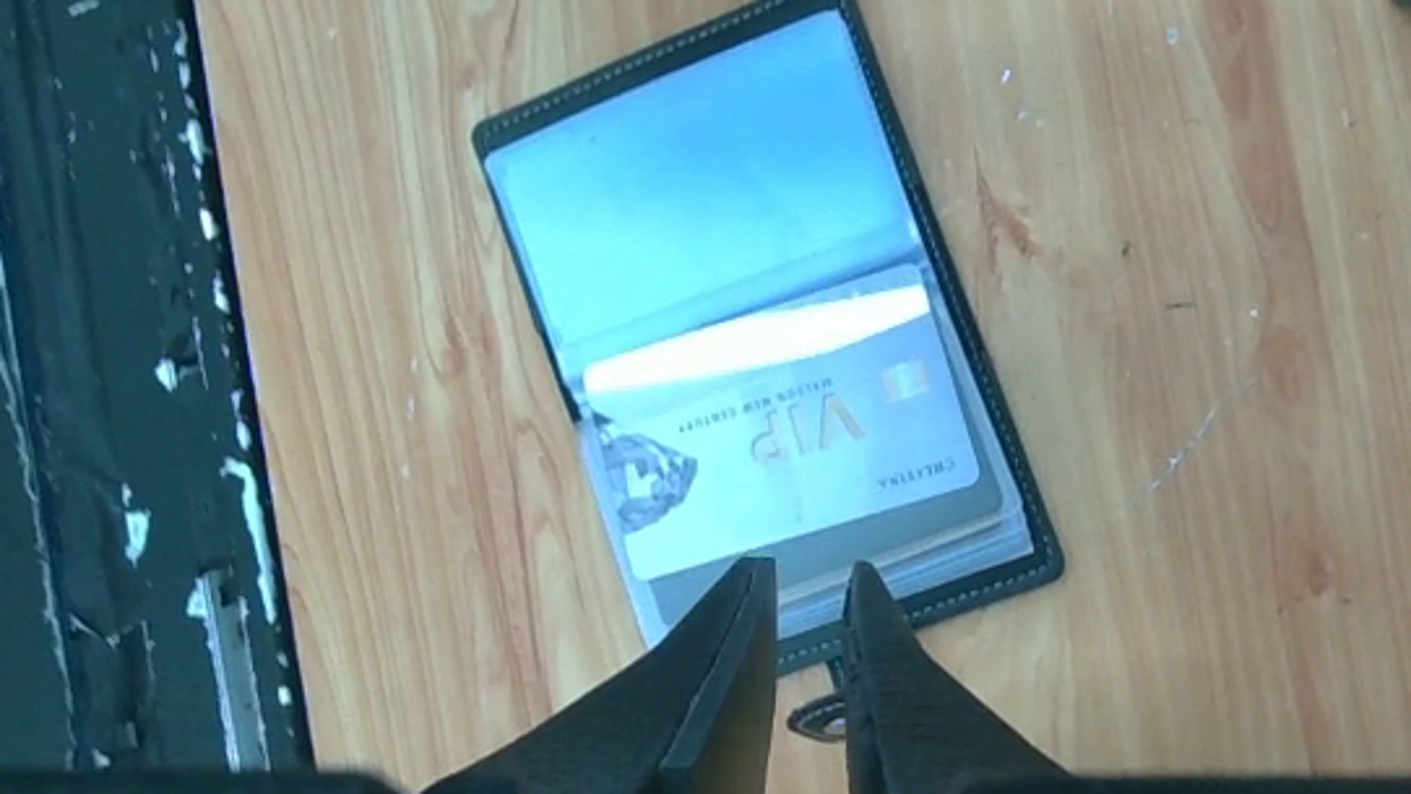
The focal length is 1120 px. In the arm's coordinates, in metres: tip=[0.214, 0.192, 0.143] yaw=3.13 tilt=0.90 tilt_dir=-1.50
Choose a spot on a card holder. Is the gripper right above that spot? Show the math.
Card holder: at (745, 298)
Where the gripper would land: (877, 535)
Error right in the picture ~ -0.032 m
Error up in the picture ~ 0.058 m
Picture right, in the arm's axes = (cos(yaw), sin(yaw)) = (cos(3.13), sin(3.13)) = (-1.000, 0.012)
Picture up, in the arm's axes = (-sin(yaw), cos(yaw)) = (-0.012, -1.000)
Move = error right * picture right + error up * picture up = -0.032 * (-1.000, 0.012) + 0.058 * (-0.012, -1.000) = (0.031, -0.058) m
Goal = tip + move = (0.214, 0.192) + (0.031, -0.058) = (0.245, 0.134) m
Length of the move = sqrt(0.031**2 + (-0.058)**2) = 0.066 m
Lined up (within 0.02 m)? 0.066 >= 0.02, so no
